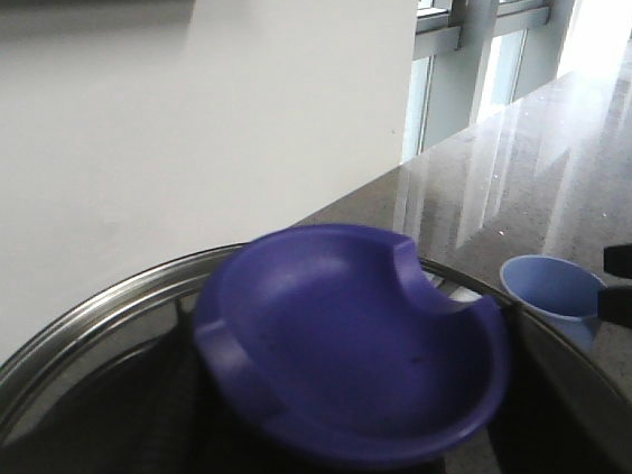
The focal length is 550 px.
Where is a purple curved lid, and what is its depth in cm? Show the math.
Location: (347, 349)
Edges: (229, 258), (471, 434)
Span in the image = √((471 - 229)² + (434 - 258)²) = 299 px
Real span ≈ 5.3 cm
Depth = focal length · real span / span in the image = 550 · 5.3 / 299 = 9.7 cm
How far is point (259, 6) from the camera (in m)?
0.52
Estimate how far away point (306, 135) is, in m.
0.64
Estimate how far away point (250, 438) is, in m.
0.08
